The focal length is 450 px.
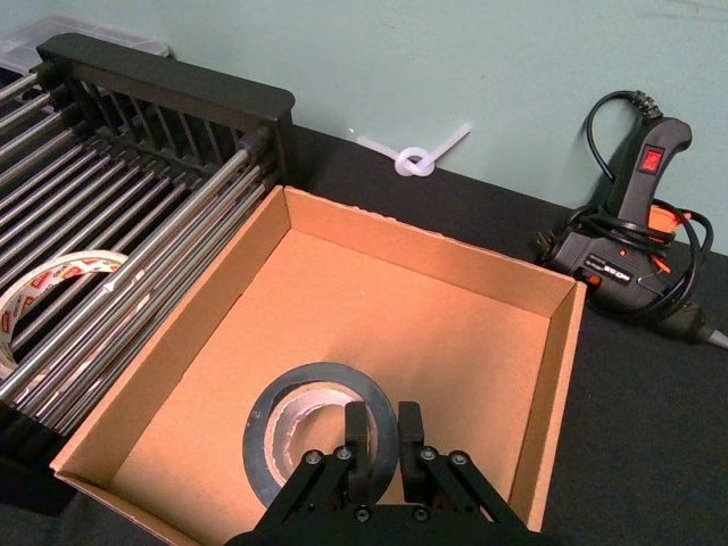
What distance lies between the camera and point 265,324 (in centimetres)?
27.9

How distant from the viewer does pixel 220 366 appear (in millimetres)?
262

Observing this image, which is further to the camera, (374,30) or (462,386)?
(374,30)

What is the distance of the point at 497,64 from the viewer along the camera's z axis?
28.1 cm

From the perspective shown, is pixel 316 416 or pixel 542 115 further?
pixel 542 115

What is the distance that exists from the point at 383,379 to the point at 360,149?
0.210m

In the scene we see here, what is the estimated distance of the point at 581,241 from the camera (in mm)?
261

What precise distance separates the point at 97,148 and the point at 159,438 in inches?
10.27

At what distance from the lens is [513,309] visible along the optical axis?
0.283m

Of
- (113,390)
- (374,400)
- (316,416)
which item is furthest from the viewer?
(316,416)

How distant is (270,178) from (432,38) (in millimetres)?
139

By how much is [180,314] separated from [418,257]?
0.146 metres

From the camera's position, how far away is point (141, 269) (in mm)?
218

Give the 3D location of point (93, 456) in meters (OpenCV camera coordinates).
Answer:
(-0.129, 0.084, 0.210)

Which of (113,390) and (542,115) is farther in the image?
(542,115)

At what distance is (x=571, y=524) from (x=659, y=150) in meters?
0.200

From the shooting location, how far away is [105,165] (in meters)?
0.361

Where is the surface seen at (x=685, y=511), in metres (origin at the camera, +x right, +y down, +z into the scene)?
(0.153, 0.112, 0.214)

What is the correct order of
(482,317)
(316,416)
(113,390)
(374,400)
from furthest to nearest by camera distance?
(482,317)
(316,416)
(113,390)
(374,400)

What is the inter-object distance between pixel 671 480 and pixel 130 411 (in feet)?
0.899

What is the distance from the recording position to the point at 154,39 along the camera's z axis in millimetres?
411

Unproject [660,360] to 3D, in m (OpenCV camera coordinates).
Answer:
(0.173, 0.047, 0.261)

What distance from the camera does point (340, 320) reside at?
28.0cm
